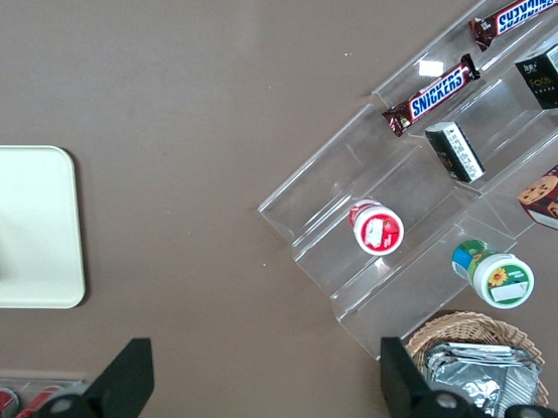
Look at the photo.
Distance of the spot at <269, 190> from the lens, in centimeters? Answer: 60.9 cm
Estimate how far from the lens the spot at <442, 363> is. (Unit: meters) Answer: 0.566 m
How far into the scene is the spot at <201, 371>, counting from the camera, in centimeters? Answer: 66.7 cm
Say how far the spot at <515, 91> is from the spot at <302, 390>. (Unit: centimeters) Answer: 56.6 cm
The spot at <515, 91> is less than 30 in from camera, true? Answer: Yes
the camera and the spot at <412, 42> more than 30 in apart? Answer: No
